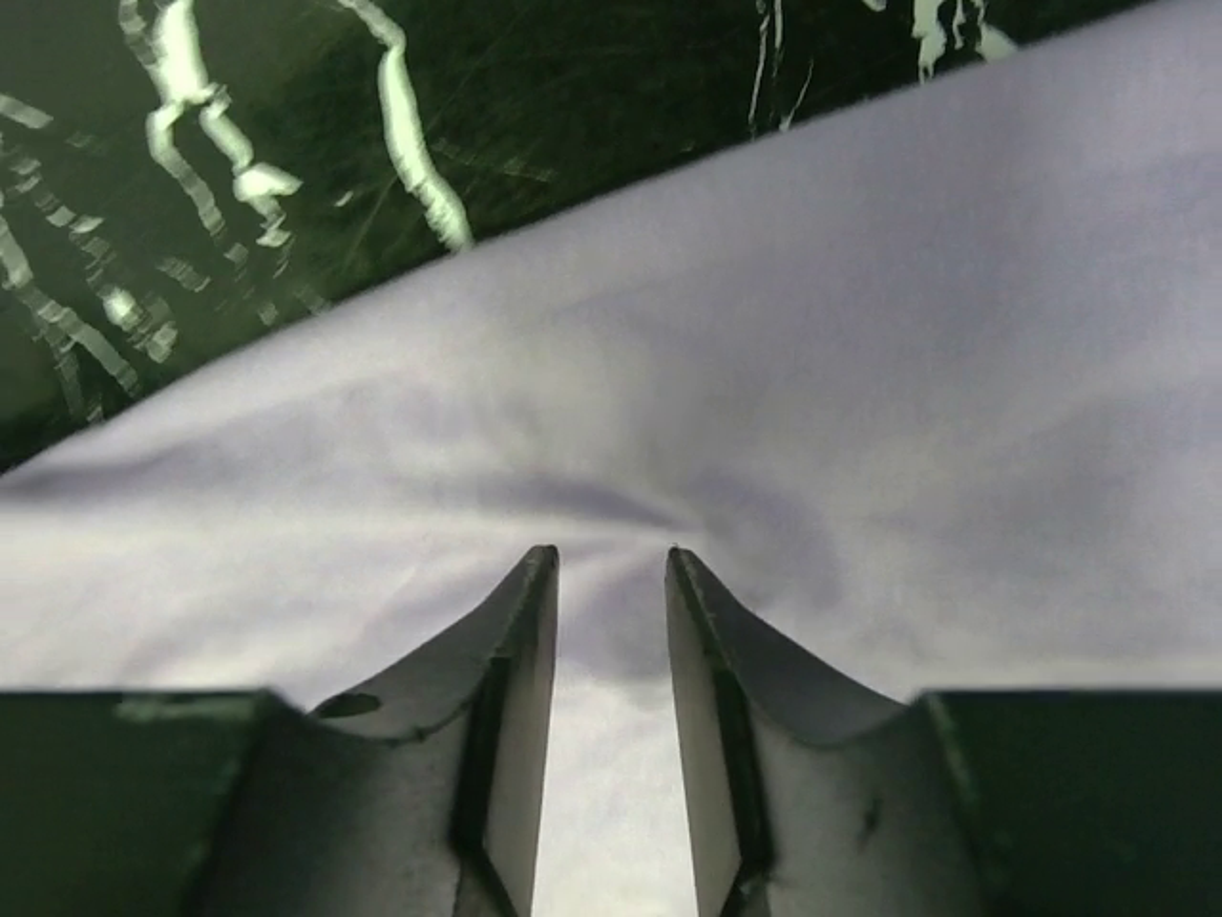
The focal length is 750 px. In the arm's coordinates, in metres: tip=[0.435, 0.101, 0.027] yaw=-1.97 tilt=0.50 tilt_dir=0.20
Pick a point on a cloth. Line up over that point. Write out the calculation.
Cloth: pixel (884, 358)
Spot straight below the gripper: (632, 524)
Gap right in the picture ≈ 0.047 m
Gap up in the picture ≈ 0.041 m
Picture right, in the arm's axes = (cos(yaw), sin(yaw)) = (cos(-1.97), sin(-1.97)) = (-0.389, -0.921)
Picture up, in the arm's axes = (-sin(yaw), cos(yaw)) = (0.921, -0.389)
Move = gap right · picture right + gap up · picture up = 0.047 · (-0.389, -0.921) + 0.041 · (0.921, -0.389) = (0.019, -0.059) m
New position = tip + move = (0.435, 0.101) + (0.019, -0.059) = (0.454, 0.042) m
Distance to move = √(0.019² + (-0.059)²) = 0.062 m
Already lined up (within 0.02 m)? 0.062 ≥ 0.02, so no
